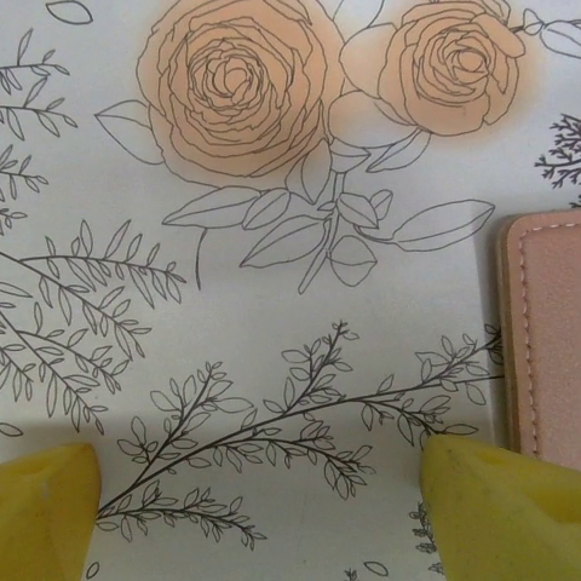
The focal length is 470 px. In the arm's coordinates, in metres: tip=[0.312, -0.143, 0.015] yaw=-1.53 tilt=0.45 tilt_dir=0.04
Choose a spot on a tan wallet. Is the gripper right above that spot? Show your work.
Tan wallet: pixel (546, 259)
Going straight down, the gripper lands at: (260, 461)
Error right in the image ≈ 0.055 m
Error up in the image ≈ 0.039 m
Image right, in the arm's axes = (cos(yaw), sin(yaw)) = (cos(-1.53), sin(-1.53)) = (0.041, -0.999)
Image up, in the arm's axes = (-sin(yaw), cos(yaw)) = (0.999, 0.041)
Move = error right · image right + error up · image up = 0.055 · (0.041, -0.999) + 0.039 · (0.999, 0.041) = (0.041, -0.053) m
New position = tip + move = (0.312, -0.143) + (0.041, -0.053) = (0.353, -0.196) m
Distance to move = √(0.041² + (-0.053)²) = 0.067 m
Lined up (within 0.02 m)? 0.067 ≥ 0.02, so no
